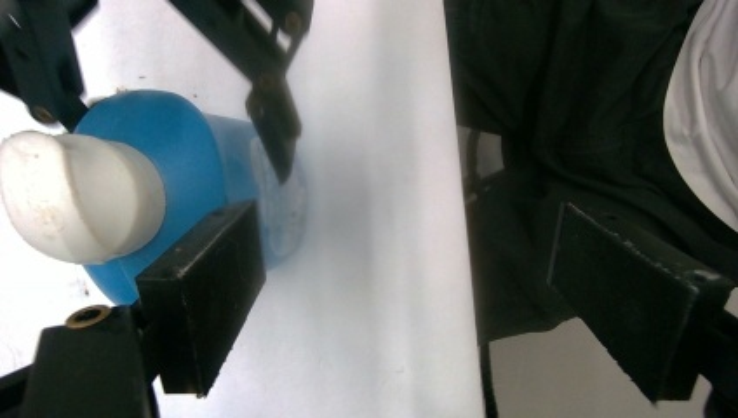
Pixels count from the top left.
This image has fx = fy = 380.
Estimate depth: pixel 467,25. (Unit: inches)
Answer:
15.1 in.
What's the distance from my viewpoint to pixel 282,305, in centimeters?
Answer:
28.9 cm.
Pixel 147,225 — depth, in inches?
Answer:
4.2 in.
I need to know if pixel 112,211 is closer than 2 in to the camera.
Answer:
No.
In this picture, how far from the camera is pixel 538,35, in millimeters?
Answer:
380 mm.
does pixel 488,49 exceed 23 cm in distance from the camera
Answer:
Yes.
